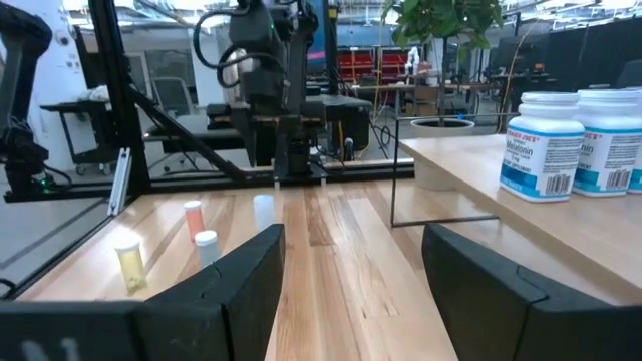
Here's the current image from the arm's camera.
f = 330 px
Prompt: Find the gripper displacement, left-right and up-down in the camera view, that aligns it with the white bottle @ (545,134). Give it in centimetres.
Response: Right 15.4 centimetres, up 0.4 centimetres

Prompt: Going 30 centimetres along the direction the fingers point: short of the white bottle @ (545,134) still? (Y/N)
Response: N

